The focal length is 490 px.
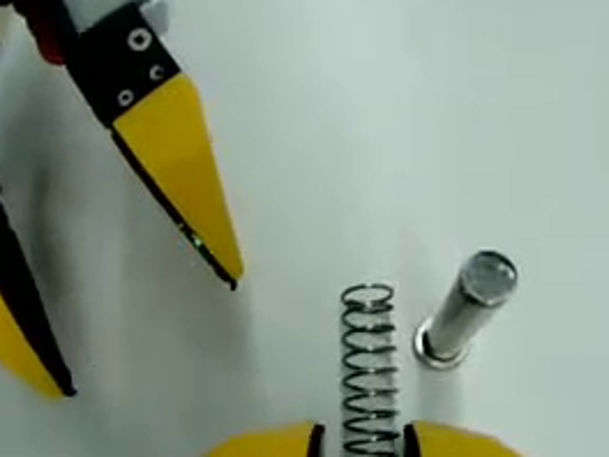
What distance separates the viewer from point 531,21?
0.201 meters

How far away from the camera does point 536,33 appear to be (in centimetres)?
19.7

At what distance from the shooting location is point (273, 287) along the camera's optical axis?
0.151m

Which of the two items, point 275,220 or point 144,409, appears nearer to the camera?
point 144,409

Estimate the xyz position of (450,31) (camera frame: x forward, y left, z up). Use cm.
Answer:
(20.0, -6.5, 8.9)

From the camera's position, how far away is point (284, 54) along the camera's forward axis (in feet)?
0.653

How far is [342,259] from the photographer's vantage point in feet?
0.505

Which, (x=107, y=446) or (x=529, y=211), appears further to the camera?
(x=529, y=211)

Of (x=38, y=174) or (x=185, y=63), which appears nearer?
(x=38, y=174)

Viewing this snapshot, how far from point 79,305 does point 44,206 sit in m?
0.047

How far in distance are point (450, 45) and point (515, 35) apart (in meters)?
0.034

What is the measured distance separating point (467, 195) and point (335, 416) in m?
0.086

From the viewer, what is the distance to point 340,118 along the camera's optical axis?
18.0 cm

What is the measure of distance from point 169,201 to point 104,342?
69 mm

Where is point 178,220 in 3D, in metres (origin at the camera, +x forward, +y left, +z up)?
(0.108, 0.028, 0.002)

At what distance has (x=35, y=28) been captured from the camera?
0.141m

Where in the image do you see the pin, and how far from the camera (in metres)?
(467, 308), 0.093 metres

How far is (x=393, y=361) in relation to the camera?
138mm
